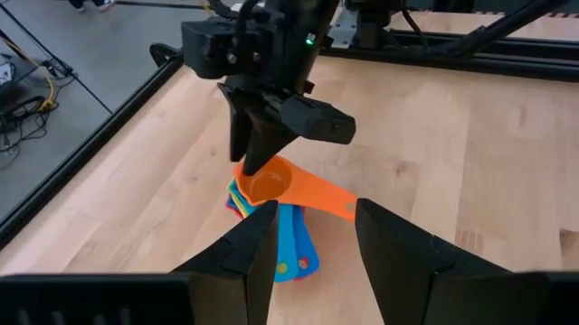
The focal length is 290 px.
The orange cup @ (x=270, y=183) has a depth from the camera of 32 centimeters.
The picture puts the point at (x=377, y=213) at a depth of 9 centimeters.
Looking through the camera, the point at (x=68, y=78) is about 236 centimeters away.
The point at (x=27, y=37) and the point at (x=99, y=249) differ in depth, and the closer of them is the point at (x=99, y=249).
